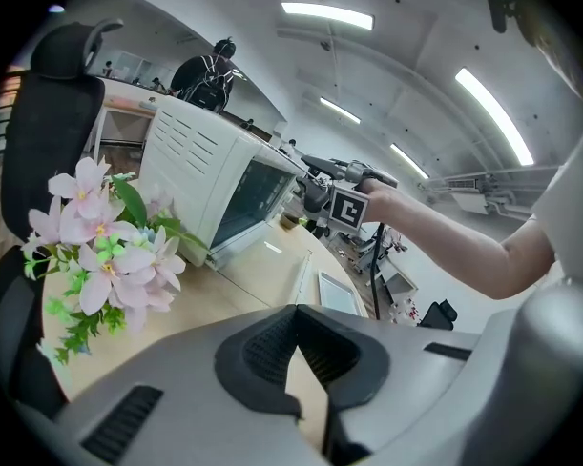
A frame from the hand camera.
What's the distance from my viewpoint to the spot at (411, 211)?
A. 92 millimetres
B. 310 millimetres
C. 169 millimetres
C

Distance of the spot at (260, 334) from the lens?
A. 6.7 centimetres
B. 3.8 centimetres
A

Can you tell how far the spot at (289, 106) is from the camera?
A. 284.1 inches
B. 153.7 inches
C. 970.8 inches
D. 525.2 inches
B

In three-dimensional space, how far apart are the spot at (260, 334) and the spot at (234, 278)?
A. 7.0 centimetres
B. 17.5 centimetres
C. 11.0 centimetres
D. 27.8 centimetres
D

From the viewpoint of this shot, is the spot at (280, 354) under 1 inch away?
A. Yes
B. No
B

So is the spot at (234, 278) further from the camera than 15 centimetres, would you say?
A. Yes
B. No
A

